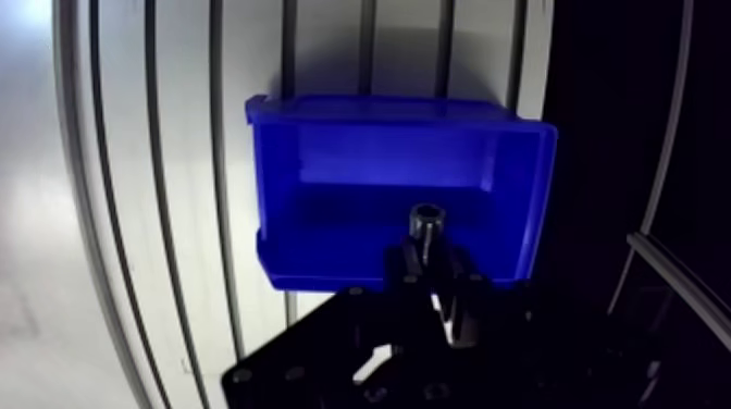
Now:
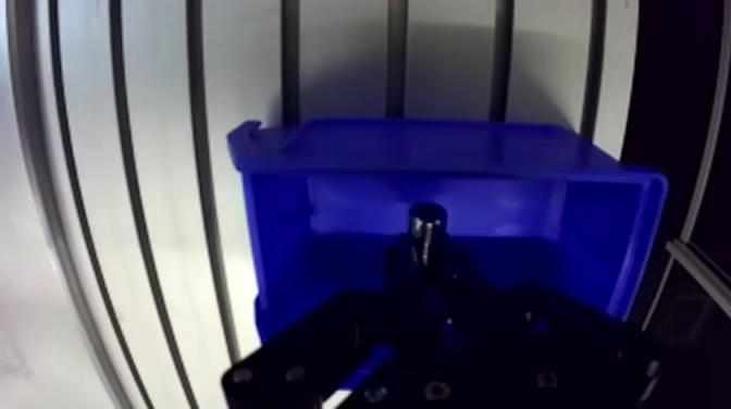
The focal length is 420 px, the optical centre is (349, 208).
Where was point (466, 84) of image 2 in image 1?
[417, 70]
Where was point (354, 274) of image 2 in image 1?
[332, 214]
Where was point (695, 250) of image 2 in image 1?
[655, 242]
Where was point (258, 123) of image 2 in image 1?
[264, 96]
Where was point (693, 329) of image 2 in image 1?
[656, 319]
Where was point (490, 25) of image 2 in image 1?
[435, 27]
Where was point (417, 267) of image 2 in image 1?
on the gripper
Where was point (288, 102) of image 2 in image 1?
[285, 83]
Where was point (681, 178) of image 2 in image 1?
[640, 174]
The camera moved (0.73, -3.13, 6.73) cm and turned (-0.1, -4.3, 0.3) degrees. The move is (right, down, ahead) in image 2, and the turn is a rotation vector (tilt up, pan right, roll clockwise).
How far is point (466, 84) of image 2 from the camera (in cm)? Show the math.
Match in image 1: (417, 70)
Lens distortion: too large to triangulate
Depth ≈ 18.5 cm
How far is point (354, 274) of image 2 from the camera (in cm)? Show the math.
Match in image 1: (332, 214)
Lens distortion: small
Corrected for the turn = (332, 214) rotated by (0.1, 4.3, -0.3) degrees = (364, 213)
Parallax in y = 213 - 274 = -61 px
Pixels from centre = 213 - 208 = 5 px
Depth = (focal length × move down - pixels from centre × move ahead) / parallax = (420 × (-3.13) - 5 × 6.73) / (-61) = (-1314.6 - 33.65) / (-61) = -1348.25 / (-61) = 22.1 cm
